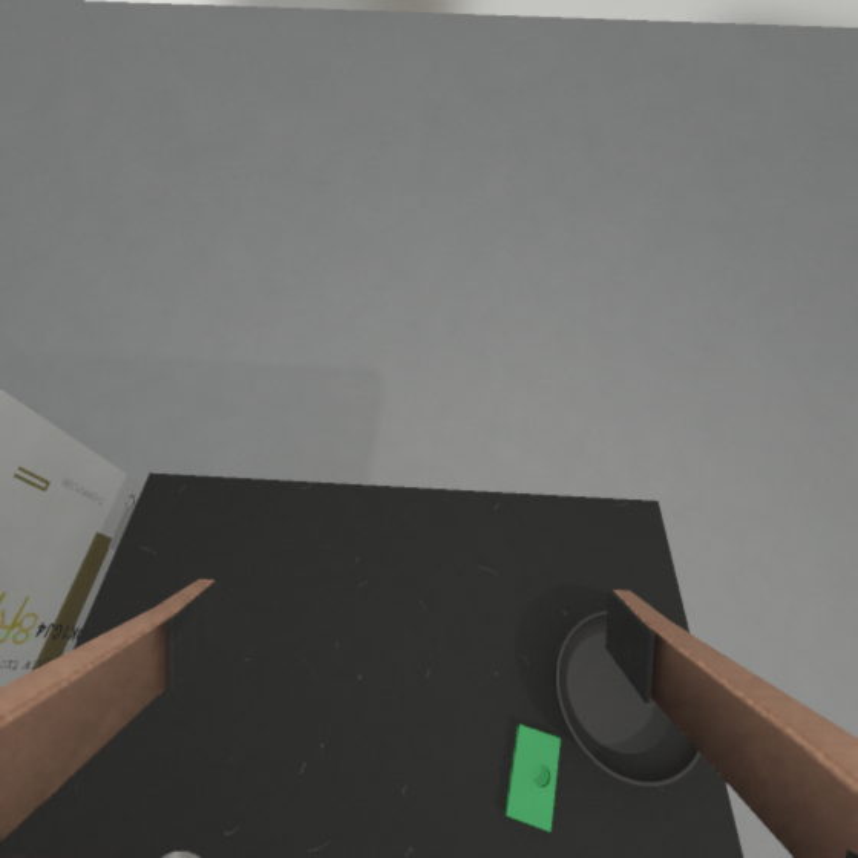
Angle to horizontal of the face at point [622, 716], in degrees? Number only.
0
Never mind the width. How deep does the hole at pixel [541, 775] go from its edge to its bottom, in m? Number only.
0.006
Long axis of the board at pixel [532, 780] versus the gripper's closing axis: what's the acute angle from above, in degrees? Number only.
75
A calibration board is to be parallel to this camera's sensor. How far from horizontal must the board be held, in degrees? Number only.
31
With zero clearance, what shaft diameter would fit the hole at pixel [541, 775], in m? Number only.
0.016
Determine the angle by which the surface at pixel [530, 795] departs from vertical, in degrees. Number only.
90
